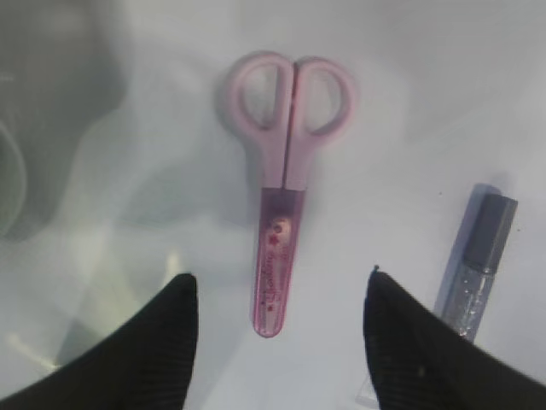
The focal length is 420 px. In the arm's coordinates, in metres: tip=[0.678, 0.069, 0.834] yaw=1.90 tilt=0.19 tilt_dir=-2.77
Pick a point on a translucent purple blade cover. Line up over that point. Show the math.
Translucent purple blade cover: pixel (281, 231)
Spot straight below the gripper: (280, 237)
Offset right in the image ≈ 0.001 m
Offset up in the image ≈ 0.002 m
Image right, in the arm's axes = (cos(yaw), sin(yaw)) = (cos(1.90), sin(1.90)) = (-0.323, 0.946)
Image up, in the arm's axes = (-sin(yaw), cos(yaw)) = (-0.946, -0.323)
Move = offset right × image right + offset up × image up = 0.001 × (-0.323, 0.946) + 0.002 × (-0.946, -0.323) = (-0.002, 0.000) m
Goal = tip + move = (0.678, 0.069) + (-0.002, 0.000) = (0.676, 0.069) m
Distance to move = √((-0.002)² + 0.000²) = 0.002 m
Lined up already (within 0.02 m)? 0.002 < 0.02, so yes
